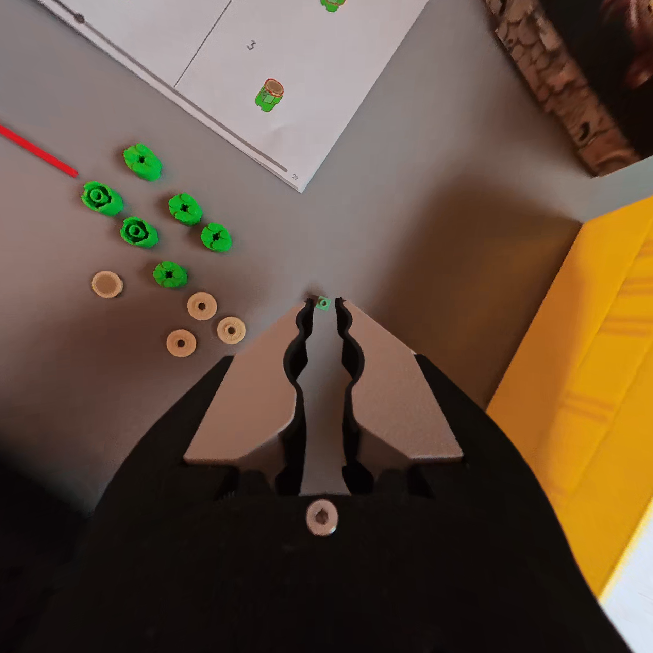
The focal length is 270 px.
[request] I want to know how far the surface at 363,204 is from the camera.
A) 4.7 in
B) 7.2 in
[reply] B
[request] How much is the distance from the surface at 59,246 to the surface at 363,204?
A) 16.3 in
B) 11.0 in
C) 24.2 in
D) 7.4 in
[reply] D
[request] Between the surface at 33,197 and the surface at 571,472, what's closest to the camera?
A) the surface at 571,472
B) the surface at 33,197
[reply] A
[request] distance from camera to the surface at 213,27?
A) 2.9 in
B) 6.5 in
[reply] B
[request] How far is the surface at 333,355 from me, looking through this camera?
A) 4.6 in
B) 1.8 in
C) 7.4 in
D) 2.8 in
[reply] C
